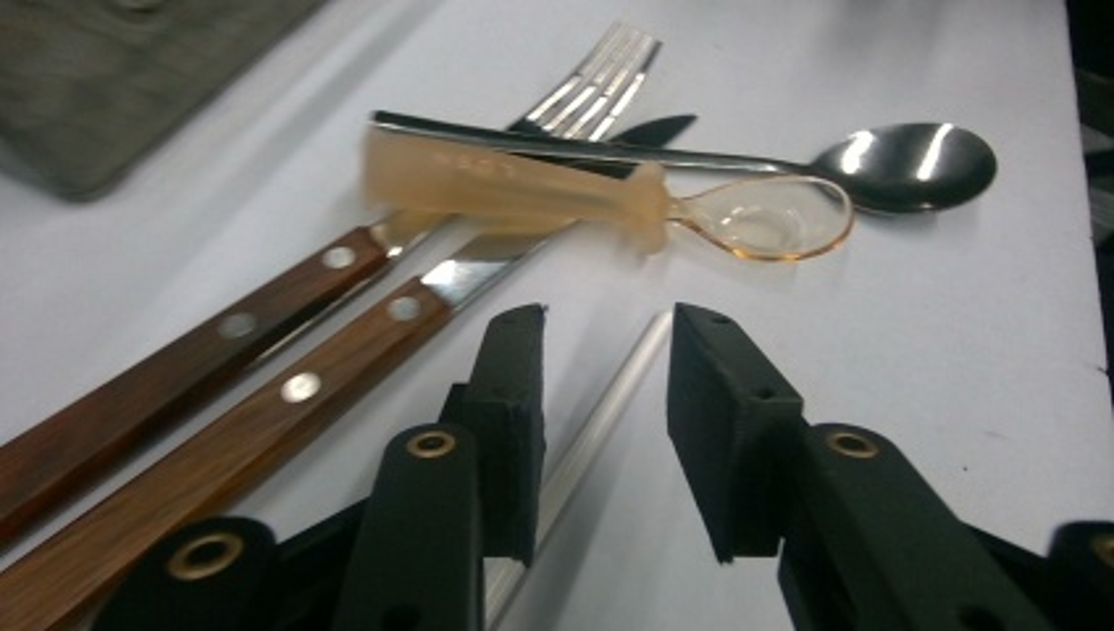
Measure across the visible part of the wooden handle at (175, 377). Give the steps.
Real size: about 1.4 cm
Edges: (158, 353), (196, 406)
Size in pixels = sqrt((196 - 158)^2 + (406 - 353)^2) = 65 px
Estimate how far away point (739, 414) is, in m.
0.073
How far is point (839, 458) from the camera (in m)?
0.066
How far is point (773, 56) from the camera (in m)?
0.211
